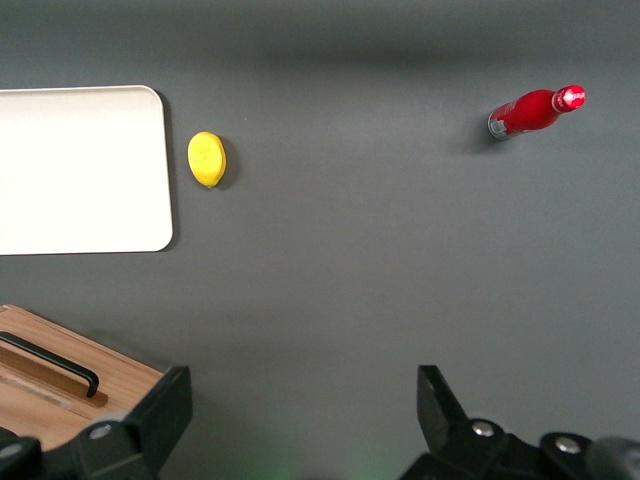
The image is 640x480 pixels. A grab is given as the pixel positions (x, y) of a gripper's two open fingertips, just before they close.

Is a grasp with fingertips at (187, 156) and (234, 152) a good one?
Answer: Yes

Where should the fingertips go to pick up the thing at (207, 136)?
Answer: [[187, 146], [232, 174]]

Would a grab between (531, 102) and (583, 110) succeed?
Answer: Yes

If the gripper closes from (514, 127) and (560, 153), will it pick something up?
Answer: No

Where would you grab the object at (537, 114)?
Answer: [[542, 80], [579, 120]]

